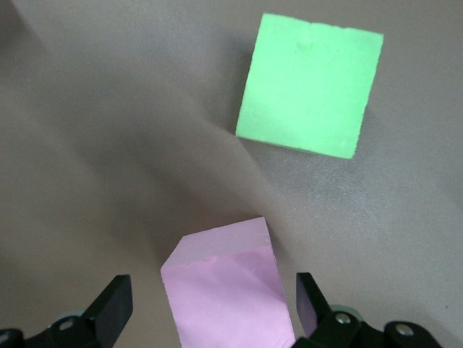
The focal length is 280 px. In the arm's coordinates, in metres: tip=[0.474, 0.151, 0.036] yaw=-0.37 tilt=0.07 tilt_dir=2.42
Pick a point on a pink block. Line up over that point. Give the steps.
Pink block: pixel (224, 290)
Going straight down, the gripper lands at: (214, 277)
Gap right in the image ≈ 0.007 m
Gap up in the image ≈ 0.003 m
Image right, in the arm's axes = (cos(yaw), sin(yaw)) = (cos(-0.37), sin(-0.37)) = (0.932, -0.362)
Image up, in the arm's axes = (-sin(yaw), cos(yaw)) = (0.362, 0.932)
Move = gap right × image right + gap up × image up = 0.007 × (0.932, -0.362) + 0.003 × (0.362, 0.932) = (0.008, 0.000) m
Goal = tip + move = (0.474, 0.151) + (0.008, 0.000) = (0.482, 0.151) m
Distance to move = √(0.008² + 0.000²) = 0.008 m
Lined up already (within 0.02 m)? 0.008 < 0.02, so yes
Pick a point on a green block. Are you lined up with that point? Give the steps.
Green block: pixel (311, 83)
Going straight down, the gripper lands at: (214, 277)
Gap right in the image ≈ 0.050 m
Gap up in the image ≈ 0.105 m
Image right, in the arm's axes = (cos(yaw), sin(yaw)) = (cos(-0.37), sin(-0.37)) = (0.932, -0.362)
Image up, in the arm's axes = (-sin(yaw), cos(yaw)) = (0.362, 0.932)
Move = gap right × image right + gap up × image up = 0.050 × (0.932, -0.362) + 0.105 × (0.362, 0.932) = (0.085, 0.080) m
Goal = tip + move = (0.474, 0.151) + (0.085, 0.080) = (0.559, 0.231) m
Distance to move = √(0.085² + 0.080²) = 0.117 m
Lined up (within 0.02 m)? 0.117 ≥ 0.02, so no
